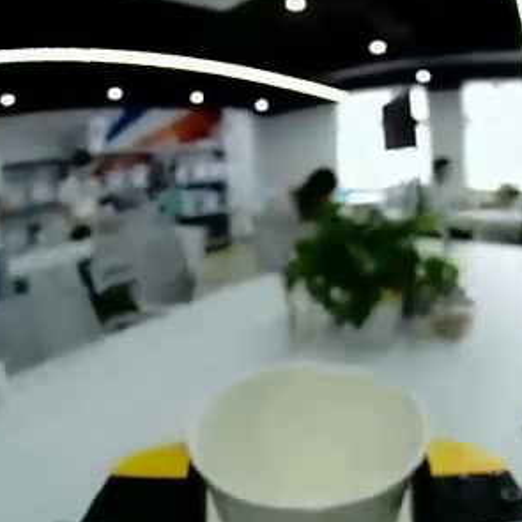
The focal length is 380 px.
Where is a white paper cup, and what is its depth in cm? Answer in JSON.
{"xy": [308, 450], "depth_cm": 11.4}
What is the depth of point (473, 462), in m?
0.081
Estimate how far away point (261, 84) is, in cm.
595.1
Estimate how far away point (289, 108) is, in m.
6.229
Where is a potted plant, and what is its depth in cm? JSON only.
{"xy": [360, 264], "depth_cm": 70.4}
